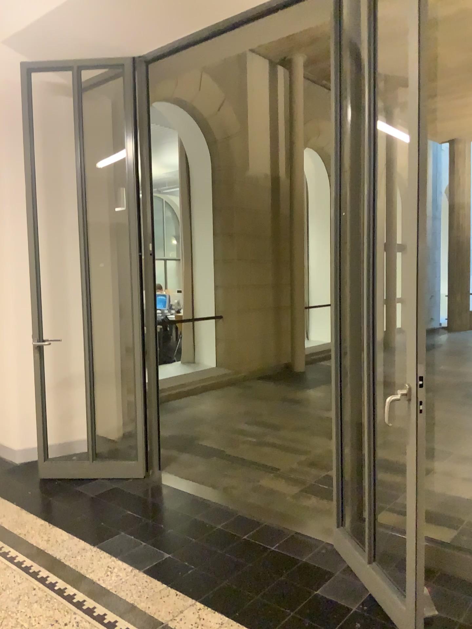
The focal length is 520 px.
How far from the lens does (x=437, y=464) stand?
13.0 feet

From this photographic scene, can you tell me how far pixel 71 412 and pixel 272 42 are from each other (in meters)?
3.35

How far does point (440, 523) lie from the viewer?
3.06 metres

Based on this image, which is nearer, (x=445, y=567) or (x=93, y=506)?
(x=445, y=567)

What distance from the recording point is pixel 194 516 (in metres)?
3.25

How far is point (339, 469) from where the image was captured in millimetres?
3043

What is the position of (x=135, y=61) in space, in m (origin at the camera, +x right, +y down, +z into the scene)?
(-0.71, -1.75, 3.72)

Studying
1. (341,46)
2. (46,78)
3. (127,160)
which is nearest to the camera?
(341,46)

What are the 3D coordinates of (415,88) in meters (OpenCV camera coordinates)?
(0.69, -0.84, 2.01)

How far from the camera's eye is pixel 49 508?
3.39m

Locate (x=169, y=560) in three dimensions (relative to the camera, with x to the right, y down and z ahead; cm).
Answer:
(-35, 134, 276)

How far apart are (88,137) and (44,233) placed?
3.03 ft

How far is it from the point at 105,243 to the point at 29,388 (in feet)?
4.62

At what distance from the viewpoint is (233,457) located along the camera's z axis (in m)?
4.25

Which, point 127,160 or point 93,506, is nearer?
point 93,506

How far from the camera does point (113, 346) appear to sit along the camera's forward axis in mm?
4719

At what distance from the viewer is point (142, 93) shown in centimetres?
377

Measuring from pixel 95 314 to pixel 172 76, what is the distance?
209 cm

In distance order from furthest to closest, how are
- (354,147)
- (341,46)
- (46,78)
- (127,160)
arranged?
(46,78)
(127,160)
(354,147)
(341,46)

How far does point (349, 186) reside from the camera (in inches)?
114

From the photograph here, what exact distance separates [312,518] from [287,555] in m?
0.44

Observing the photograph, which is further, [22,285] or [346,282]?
[22,285]

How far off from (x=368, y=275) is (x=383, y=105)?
92 cm
